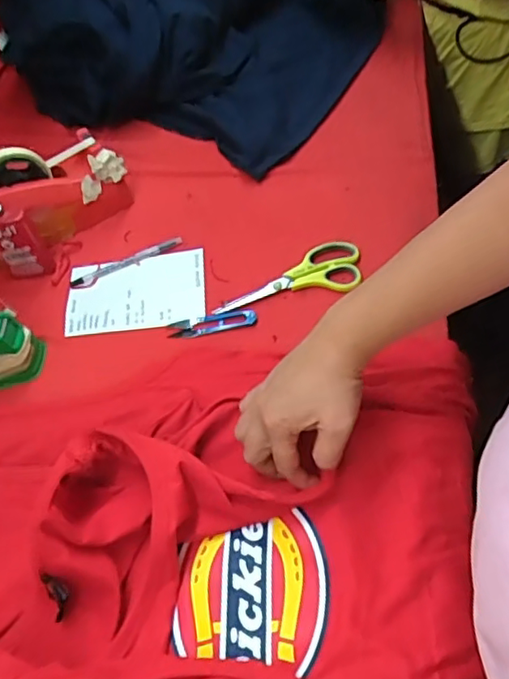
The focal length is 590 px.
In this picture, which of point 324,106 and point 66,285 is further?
point 324,106

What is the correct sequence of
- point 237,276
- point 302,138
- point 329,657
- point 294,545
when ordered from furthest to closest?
point 302,138
point 237,276
point 294,545
point 329,657

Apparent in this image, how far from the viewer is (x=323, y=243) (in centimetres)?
73.8

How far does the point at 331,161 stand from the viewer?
821mm

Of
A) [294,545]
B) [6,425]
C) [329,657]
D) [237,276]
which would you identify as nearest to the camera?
[329,657]

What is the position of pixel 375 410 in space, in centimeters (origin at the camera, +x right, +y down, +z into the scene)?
(11.9, 6.9, 57.0)

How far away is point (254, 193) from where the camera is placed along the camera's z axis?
2.620 ft

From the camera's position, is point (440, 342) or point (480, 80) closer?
point (440, 342)

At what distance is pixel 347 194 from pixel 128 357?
36.2 centimetres

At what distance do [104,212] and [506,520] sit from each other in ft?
2.018

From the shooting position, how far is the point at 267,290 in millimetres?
704

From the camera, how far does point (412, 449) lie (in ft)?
1.828

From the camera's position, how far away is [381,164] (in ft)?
2.628

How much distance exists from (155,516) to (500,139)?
995 millimetres

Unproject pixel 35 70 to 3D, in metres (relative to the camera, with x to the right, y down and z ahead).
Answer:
(-0.351, -0.432, 0.971)

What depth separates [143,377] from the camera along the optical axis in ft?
2.116

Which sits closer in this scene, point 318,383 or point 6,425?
point 318,383

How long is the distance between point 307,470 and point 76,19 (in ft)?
2.315

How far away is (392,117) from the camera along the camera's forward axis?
85.5 centimetres

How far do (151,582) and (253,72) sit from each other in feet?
2.444

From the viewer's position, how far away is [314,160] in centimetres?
82.2

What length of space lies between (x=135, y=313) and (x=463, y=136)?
81.1cm

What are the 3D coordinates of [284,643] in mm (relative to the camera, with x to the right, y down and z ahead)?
(25, 253, 487)
